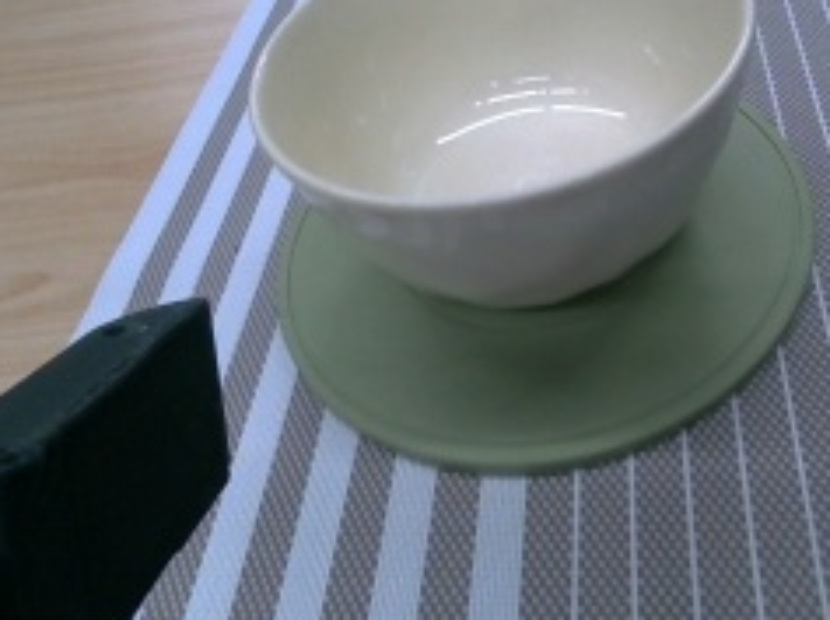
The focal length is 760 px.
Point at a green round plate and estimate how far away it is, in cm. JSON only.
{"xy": [485, 390], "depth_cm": 19.5}
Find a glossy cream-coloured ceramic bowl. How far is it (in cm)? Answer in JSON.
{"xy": [492, 92], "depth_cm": 24.6}
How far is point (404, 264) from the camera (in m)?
0.171
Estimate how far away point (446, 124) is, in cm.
24.4
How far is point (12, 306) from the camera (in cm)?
25.6
